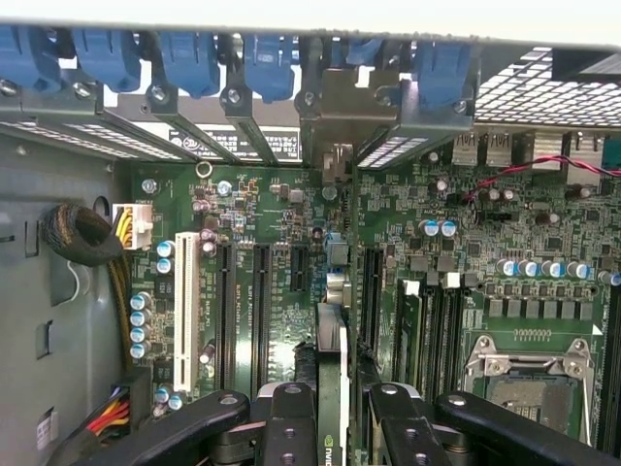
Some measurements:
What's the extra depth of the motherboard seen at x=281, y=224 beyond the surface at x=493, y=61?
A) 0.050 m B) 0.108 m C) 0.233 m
B
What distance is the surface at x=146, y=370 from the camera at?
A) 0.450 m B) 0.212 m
B
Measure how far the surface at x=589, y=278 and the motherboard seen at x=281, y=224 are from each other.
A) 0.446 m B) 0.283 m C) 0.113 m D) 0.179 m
D
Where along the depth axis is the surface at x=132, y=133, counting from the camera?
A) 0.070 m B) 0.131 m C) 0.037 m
B
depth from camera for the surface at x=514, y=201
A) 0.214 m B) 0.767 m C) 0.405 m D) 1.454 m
A
